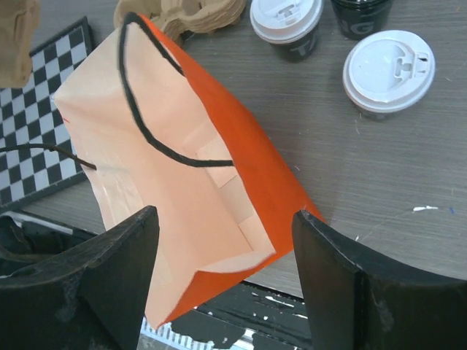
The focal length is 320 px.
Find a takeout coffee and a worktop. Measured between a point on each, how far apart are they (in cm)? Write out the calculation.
Takeout coffee: pixel (387, 69), depth ≈ 33.0 cm
Worktop: pixel (465, 160), depth ≈ 38.1 cm
Gap in the image plane ≈ 15.3 cm
Depth gap = 38.1 - 33.0 = 5.1 cm
Straight-line distance = √(gap in the image plane² + depth gap²) = √(15.3² + 5.1²) = 16.1 cm
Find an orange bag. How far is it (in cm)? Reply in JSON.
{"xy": [254, 175], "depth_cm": 22.7}
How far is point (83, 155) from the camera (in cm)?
25.8
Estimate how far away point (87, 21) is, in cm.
61.5
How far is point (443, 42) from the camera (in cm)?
40.4
